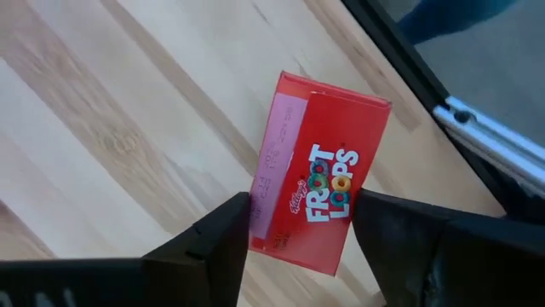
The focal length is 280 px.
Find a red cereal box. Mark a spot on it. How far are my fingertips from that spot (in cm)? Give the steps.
Where the fingertips would meet: pixel (300, 204), depth ≈ 11.0 cm
Red cereal box: pixel (326, 124), depth ≈ 9.7 cm
Ahead = object depth - fingertip depth = 9.7 - 11.0 = -1.3 cm
Right of the fingertips ≈ 0.8 cm
Down from the fingertips ≈ -3.0 cm
Total distance = sqrt(ahead^2 + right^2 + down^2) = sqrt((-1.3)^2 + 0.8^2 + (-3.0)^2) = 3.4 cm
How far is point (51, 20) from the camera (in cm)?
21.7
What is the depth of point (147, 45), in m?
0.219
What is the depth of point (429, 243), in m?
0.062
